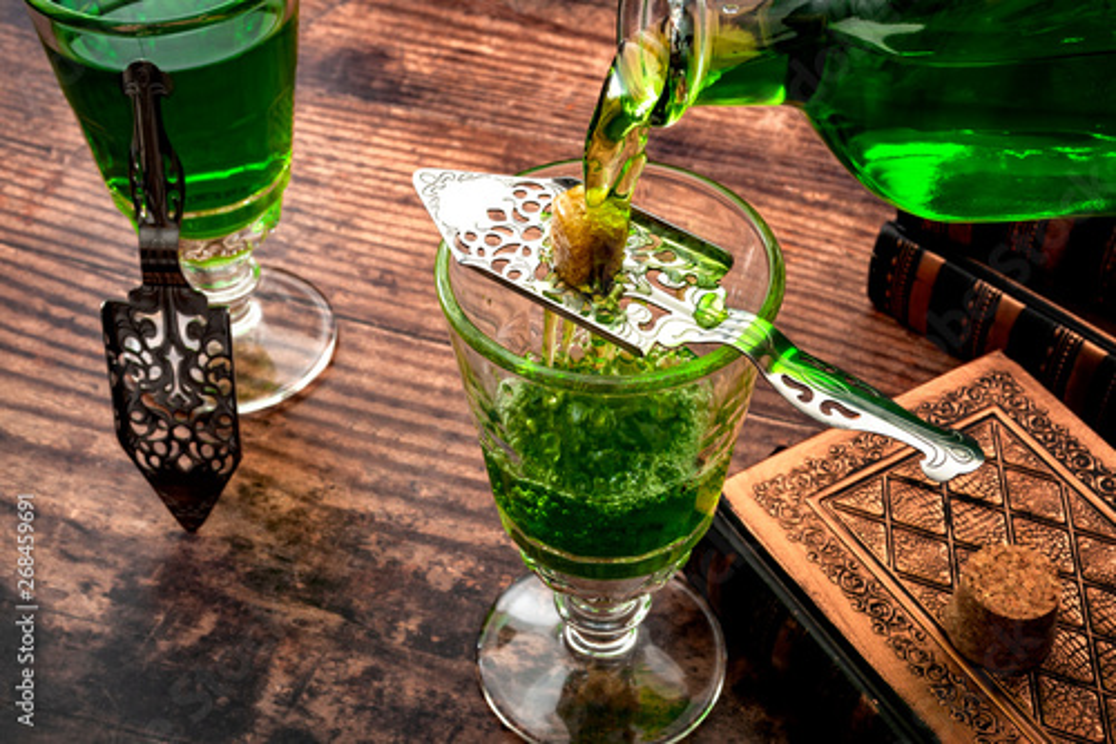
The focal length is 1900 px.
The Euclidean distance from the glass foot near <601, 684> to the ornate black spoon near <168, 334> measures 16.0cm.
The distance from the surface at <311, 186> to the spoon handle near <853, 401> is 28.8cm.
Judging by eye, the slotted absinthe spoon near <664, 302> is 48.5cm from the camera.
The estimated depth of the glass foot near <601, 684> from the camera is 55.4cm.
Out of the ornate black spoon near <168, 334> and the spoon handle near <853, 401>, the one further from the camera is the ornate black spoon.
Measured from the camera, the cork stopper near <1005, 608> is 49.2cm away.
The segment joining the absinthe glass near <605, 488> and the slotted absinthe spoon near <664, 302> has a length of 5.0cm.
